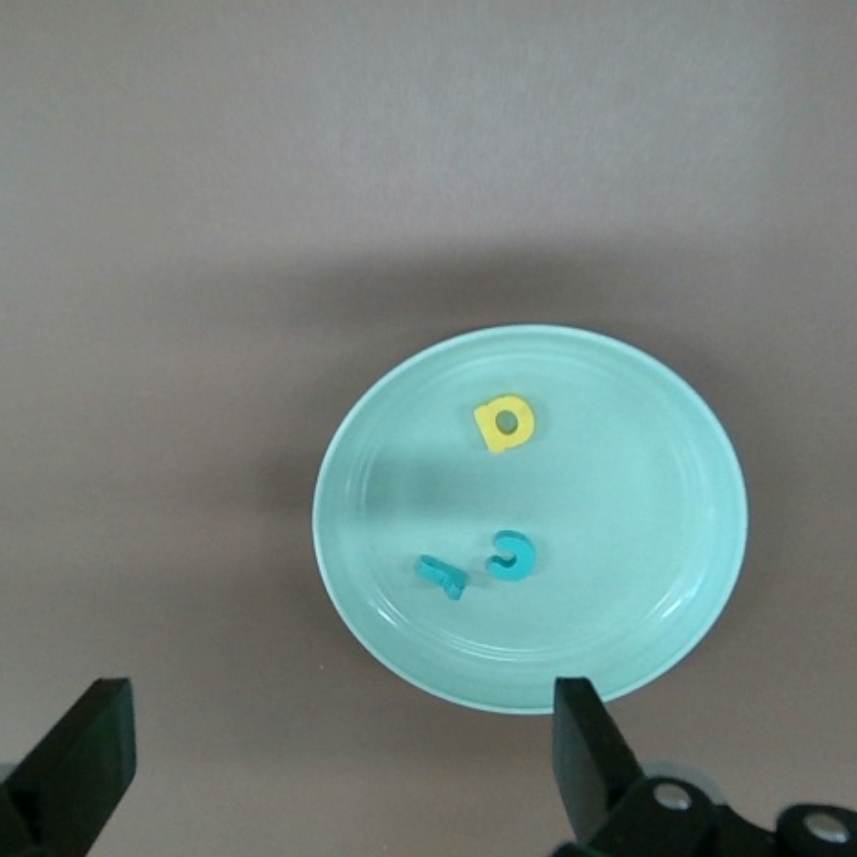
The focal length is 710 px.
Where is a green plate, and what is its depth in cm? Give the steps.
Pixel: (533, 518)
Edges: (319, 563), (742, 474)
Apparent span = sqrt((742 - 319)^2 + (563 - 474)^2) = 432 px
True span ≈ 19.8 cm
Depth = focal length * true span / apparent span = 710 * 19.8 / 432 = 32.5 cm
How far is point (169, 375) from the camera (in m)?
0.353
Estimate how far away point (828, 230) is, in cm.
30.1
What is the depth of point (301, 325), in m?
0.339
